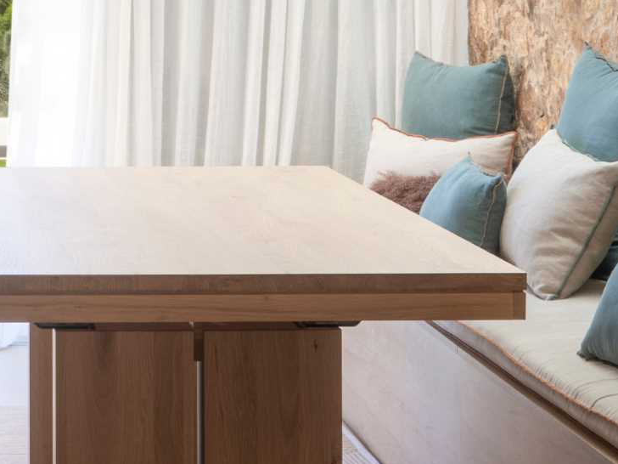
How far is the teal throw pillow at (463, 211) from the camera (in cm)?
481.2
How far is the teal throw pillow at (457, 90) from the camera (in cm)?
576.6
